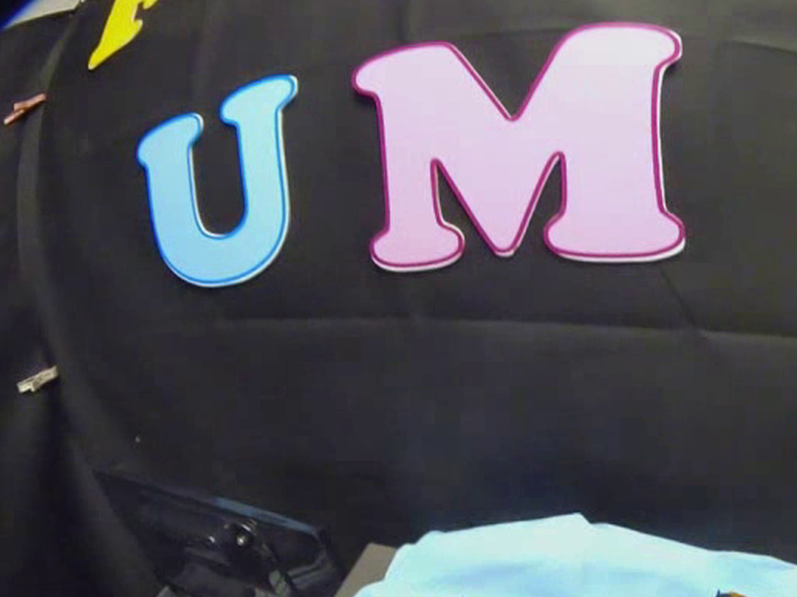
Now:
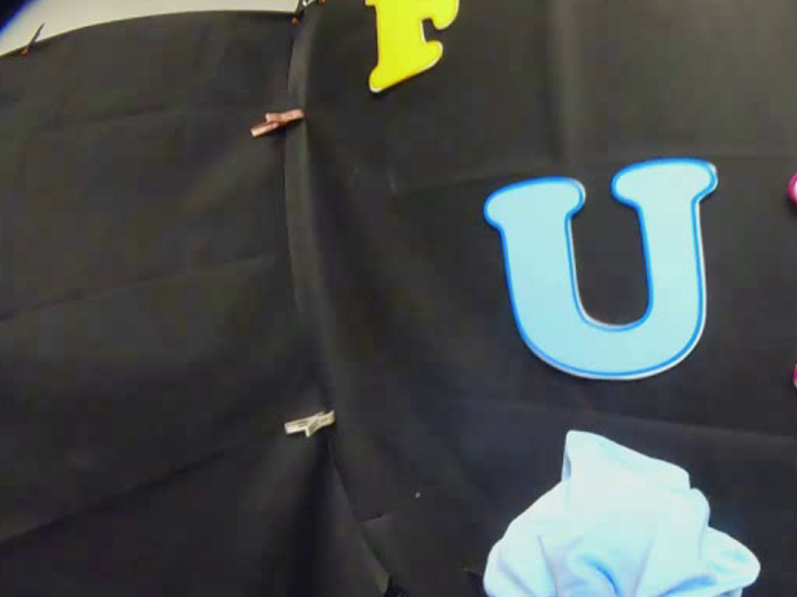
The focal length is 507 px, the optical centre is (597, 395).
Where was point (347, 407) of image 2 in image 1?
[64, 358]
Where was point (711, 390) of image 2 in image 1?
[313, 283]
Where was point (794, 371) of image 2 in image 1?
[371, 249]
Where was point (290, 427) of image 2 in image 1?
[22, 386]
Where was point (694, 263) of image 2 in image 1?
[277, 165]
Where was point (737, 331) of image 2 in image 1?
[325, 222]
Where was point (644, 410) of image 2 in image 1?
[256, 315]
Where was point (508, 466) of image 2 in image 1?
[183, 389]
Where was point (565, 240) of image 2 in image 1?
[188, 167]
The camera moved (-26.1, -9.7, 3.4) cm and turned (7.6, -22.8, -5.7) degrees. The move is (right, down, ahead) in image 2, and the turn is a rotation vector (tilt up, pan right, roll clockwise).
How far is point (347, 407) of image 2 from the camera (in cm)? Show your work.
In image 1: (64, 358)
Lens distortion: too large to triangulate
Depth: about 94.9 cm
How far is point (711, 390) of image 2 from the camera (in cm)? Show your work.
In image 1: (313, 283)
Lens distortion: too large to triangulate
Depth: about 63.9 cm
